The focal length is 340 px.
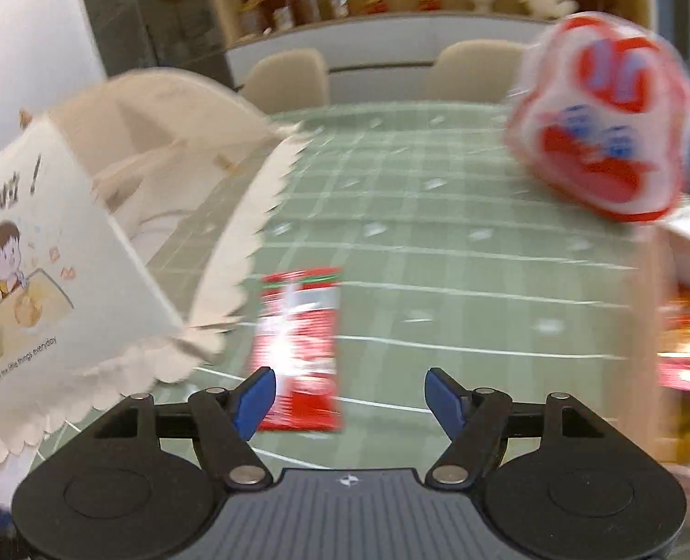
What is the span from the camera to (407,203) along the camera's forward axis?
360 millimetres

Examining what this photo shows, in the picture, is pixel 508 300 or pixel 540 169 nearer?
pixel 508 300

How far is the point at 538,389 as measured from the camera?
19.1 centimetres

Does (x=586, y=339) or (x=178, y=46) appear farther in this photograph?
(x=178, y=46)

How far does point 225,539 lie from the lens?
0.122 feet

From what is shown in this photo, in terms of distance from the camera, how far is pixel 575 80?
234mm

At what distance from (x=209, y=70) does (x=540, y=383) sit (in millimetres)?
1683

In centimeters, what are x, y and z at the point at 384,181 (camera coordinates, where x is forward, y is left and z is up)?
(40.1, -4.7, 11.9)

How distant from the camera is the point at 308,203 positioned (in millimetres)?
395

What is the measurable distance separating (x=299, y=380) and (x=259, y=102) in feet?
3.51

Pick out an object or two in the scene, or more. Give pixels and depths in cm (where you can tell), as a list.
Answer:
- red sachet (299, 350): 23.9 cm
- snack box (681, 275)

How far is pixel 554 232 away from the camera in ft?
0.96

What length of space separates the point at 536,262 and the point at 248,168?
414mm

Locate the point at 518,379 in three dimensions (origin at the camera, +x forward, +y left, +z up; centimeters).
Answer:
(20.0, -11.4, -6.5)

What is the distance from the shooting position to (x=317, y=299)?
275 mm

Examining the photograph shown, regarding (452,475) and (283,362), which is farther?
(283,362)

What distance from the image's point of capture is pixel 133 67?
1.29 meters

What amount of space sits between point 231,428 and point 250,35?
1.59 m
